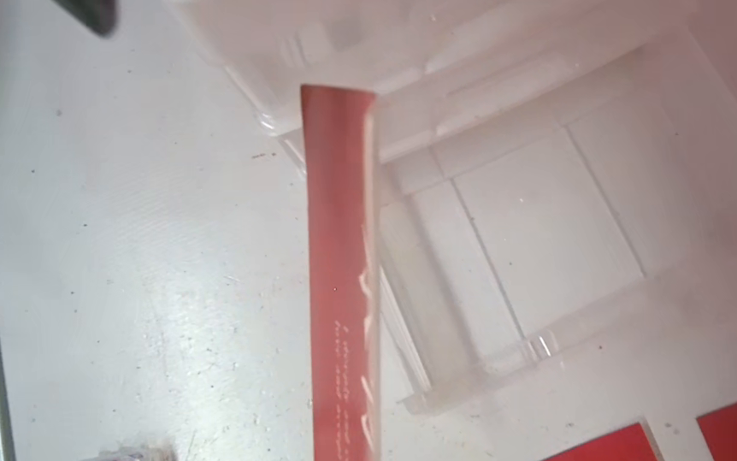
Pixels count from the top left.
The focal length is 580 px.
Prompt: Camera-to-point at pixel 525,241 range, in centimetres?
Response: 36.6cm

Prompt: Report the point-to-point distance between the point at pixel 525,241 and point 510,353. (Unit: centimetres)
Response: 6.7cm

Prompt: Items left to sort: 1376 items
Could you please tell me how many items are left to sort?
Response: There are 1376 items left to sort.

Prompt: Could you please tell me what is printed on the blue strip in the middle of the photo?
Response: It's red, with pale, unclear writing.

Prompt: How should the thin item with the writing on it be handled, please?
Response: Grip it gently to avoid bending it.

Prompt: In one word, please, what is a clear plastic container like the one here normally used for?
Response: Storage

